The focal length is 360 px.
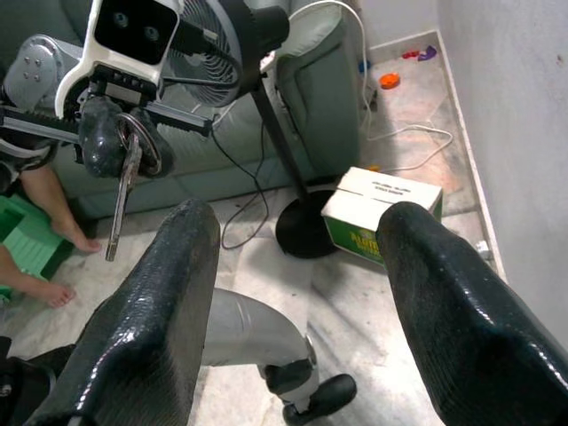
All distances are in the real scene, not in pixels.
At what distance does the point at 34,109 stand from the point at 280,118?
72.2 centimetres

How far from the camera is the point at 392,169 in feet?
3.710

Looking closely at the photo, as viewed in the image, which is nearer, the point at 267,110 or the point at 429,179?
the point at 267,110

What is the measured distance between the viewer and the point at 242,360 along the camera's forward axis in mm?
454

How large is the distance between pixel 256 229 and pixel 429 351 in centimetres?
113.6

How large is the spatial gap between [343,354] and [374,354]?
74 millimetres

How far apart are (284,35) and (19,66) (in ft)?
1.932

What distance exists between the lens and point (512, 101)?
1.826 feet

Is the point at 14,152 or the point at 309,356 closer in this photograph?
the point at 14,152

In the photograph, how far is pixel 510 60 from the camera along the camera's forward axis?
0.542 m

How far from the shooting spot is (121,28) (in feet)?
0.684

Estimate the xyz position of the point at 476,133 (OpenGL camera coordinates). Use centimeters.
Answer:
(47.9, 18.5, -89.8)

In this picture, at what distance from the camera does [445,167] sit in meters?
1.058

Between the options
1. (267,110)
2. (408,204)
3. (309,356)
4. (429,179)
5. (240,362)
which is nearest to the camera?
(408,204)

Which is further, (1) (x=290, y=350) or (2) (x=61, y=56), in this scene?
(1) (x=290, y=350)

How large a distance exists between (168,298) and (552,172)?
504 millimetres

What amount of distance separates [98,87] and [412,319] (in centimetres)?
21.6

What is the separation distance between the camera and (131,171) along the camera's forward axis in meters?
0.153

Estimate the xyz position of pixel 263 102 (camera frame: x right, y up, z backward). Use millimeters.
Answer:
(-50, 239, -816)

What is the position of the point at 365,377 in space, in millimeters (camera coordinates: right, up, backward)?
(185, -393, -826)

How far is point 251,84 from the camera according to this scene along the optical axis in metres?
0.700

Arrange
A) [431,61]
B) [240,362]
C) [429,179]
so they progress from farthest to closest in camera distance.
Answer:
[431,61] > [429,179] > [240,362]

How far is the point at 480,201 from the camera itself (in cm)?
90.5
